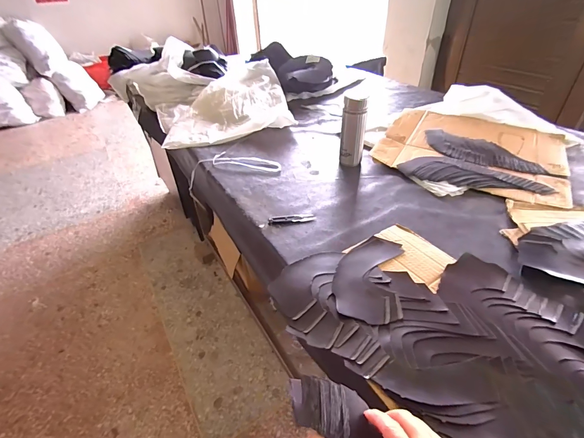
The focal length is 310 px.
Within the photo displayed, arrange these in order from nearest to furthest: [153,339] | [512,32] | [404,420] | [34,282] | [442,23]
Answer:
[404,420], [153,339], [34,282], [512,32], [442,23]

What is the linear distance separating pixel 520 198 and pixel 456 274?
0.335 metres

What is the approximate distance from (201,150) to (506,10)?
1996mm

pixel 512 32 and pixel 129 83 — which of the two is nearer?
pixel 129 83

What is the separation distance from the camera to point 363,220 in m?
0.676

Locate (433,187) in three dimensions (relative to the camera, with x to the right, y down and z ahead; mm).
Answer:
(343, -76, 750)

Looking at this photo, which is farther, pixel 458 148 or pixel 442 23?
pixel 442 23

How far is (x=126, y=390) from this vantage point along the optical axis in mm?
1145

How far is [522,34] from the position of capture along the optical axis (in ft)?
5.775

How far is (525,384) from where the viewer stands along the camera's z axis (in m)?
0.384

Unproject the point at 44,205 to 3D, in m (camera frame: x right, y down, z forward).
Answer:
(-1.755, -0.093, 2.187)

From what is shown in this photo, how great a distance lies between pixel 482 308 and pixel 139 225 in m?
1.849

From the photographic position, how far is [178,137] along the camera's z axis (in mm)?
1026

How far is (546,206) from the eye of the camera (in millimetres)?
685

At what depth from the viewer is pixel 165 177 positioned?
2.011 metres

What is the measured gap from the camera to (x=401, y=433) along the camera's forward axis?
0.274 meters

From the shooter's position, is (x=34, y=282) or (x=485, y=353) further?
(x=34, y=282)

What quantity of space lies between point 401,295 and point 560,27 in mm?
1996

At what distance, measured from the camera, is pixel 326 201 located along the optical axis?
73.4 centimetres

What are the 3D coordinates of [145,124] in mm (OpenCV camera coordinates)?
(-620, -401, 1309)

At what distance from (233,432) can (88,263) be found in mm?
1175

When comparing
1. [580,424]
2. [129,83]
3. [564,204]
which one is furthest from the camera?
[129,83]

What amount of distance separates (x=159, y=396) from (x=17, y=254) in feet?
4.370
